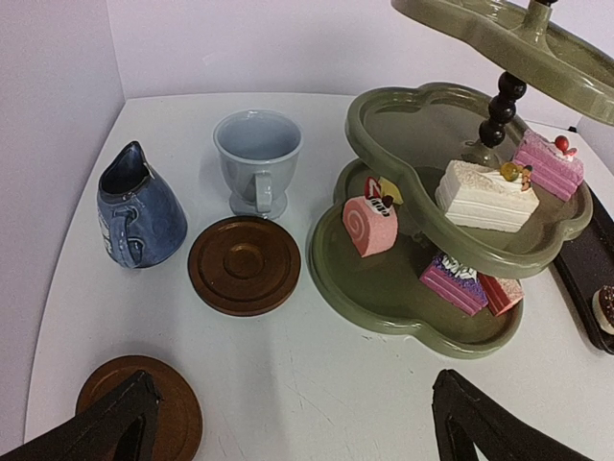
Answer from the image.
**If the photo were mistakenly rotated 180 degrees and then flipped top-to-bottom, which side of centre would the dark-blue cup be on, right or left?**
right

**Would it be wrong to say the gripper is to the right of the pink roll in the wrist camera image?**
yes

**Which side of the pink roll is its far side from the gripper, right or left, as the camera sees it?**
right

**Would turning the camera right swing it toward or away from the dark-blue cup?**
away from

